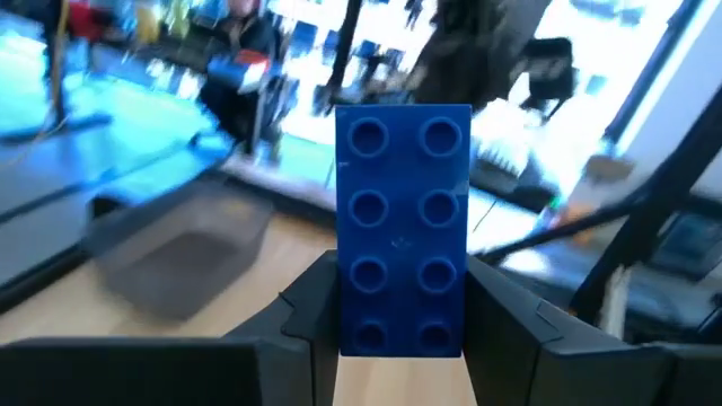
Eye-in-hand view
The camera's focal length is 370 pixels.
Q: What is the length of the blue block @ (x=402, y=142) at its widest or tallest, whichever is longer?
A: about 6.2 cm
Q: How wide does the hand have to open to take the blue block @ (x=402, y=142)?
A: about 3.1 cm
